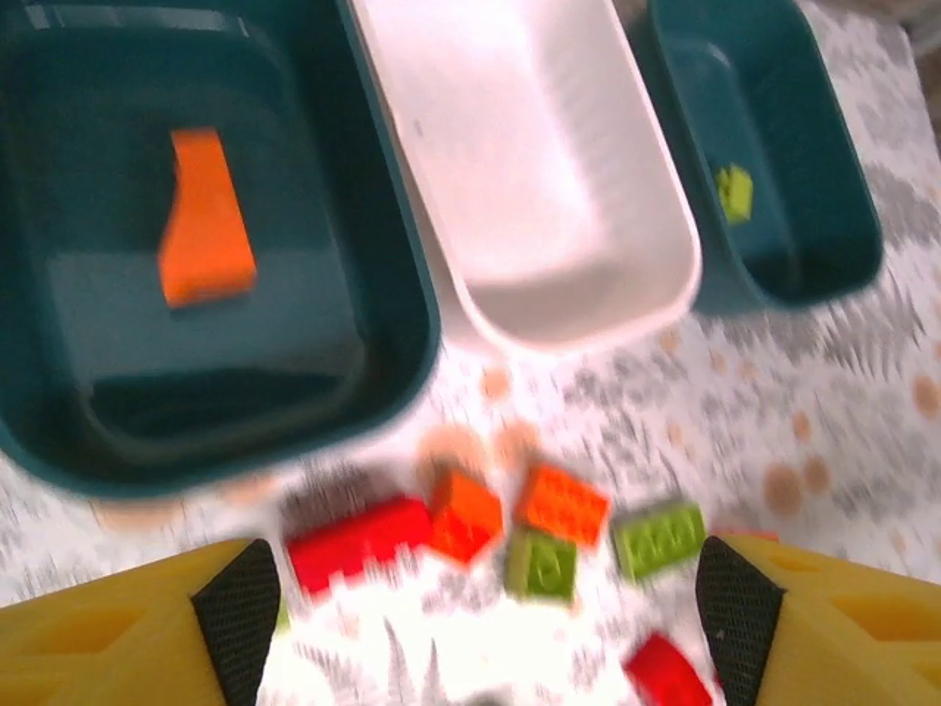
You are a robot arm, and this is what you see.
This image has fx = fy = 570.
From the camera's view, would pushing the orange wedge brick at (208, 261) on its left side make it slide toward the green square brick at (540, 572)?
Yes.
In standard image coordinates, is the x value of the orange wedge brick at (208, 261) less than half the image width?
Yes.
